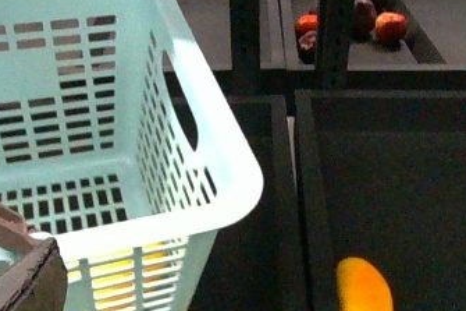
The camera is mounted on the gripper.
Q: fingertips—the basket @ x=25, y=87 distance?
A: 43.7 cm
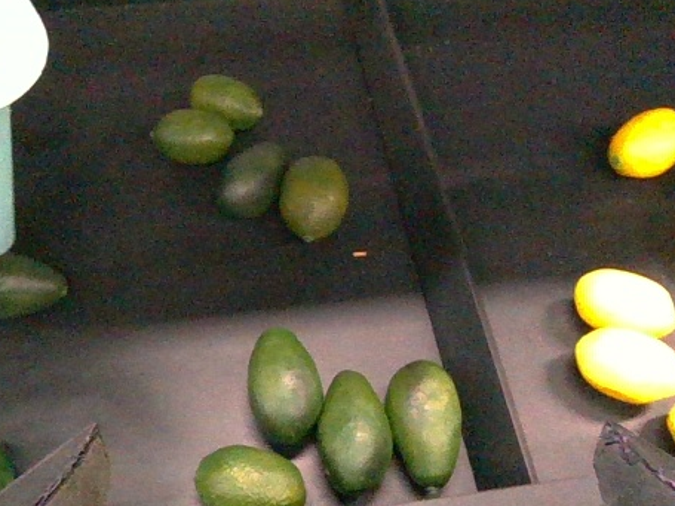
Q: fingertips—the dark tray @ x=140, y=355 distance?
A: 39.5 cm
